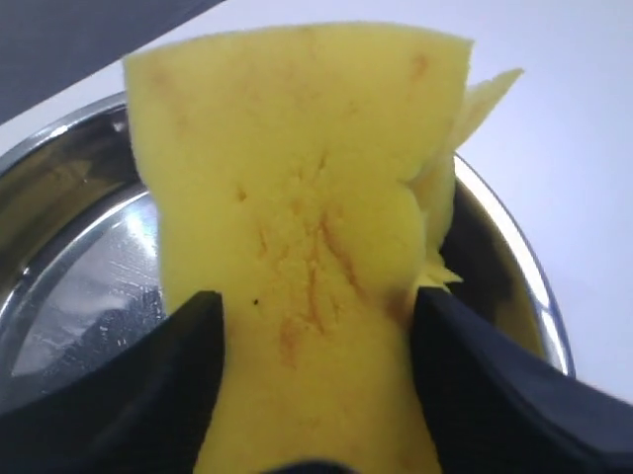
Operator: When you look at this photo, can you tell me which of the two, pixel (60, 156) or pixel (476, 289), is positioned farther away from the camera that took it?
Robot: Pixel (60, 156), it's more distant.
Operator: I'd like the distance from the camera to pixel (452, 373).
Robot: Roughly 9.5 centimeters from the viewpoint.
Operator: Is pixel (445, 390) in excess of 6.7 centimeters from the lens?
Robot: Yes
Operator: Is pixel (55, 67) less than 50 centimeters from the camera?
Robot: No
Operator: Give the 3D distance separating pixel (452, 373) and pixel (587, 226).
Robot: roughly 14.0 centimeters
Operator: Hey, which is nearer the camera, pixel (587, 226) or pixel (32, 119)?
Robot: Going with pixel (587, 226).
